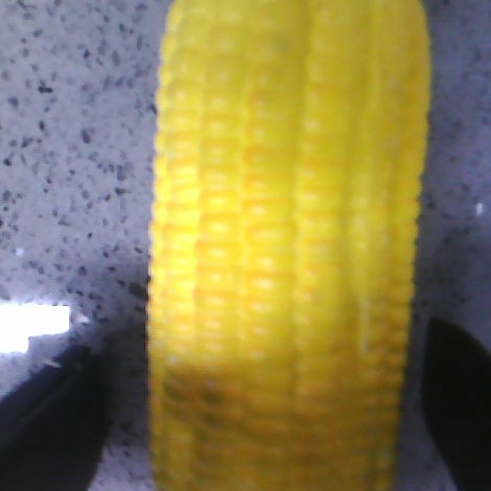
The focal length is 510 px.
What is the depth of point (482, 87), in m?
0.13
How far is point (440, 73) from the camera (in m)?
0.13
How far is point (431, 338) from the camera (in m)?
0.12
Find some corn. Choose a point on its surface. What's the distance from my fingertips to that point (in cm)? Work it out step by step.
Where the fingertips would meet: at (269, 379), depth: about 11.7 cm
Corn: at (293, 101), depth: about 7.9 cm
Forward = object depth - fingertip depth = 7.9 - 11.7 = -3.8 cm
Right of the fingertips: about 0.3 cm
Down from the fingertips: about -5.3 cm
Distance = sqrt(forward^2 + right^2 + down^2) = sqrt((-3.8)^2 + 0.3^2 + (-5.3)^2) = 6.5 cm
